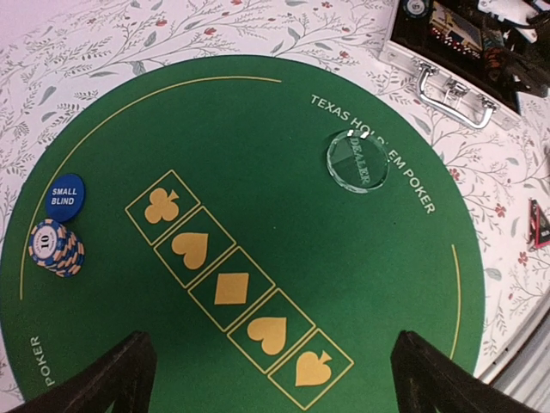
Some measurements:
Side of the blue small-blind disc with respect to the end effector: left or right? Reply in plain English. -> Compared with the jaws, the blue small-blind disc is off to the left.
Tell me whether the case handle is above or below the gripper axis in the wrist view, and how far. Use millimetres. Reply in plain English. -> The end-effector-frame vertical offset from the gripper line to the case handle comes out to 103 mm up.
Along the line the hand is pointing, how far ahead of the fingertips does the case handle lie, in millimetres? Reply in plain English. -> Looking down the gripper's axis, the fingertips are behind the case handle by 257 mm.
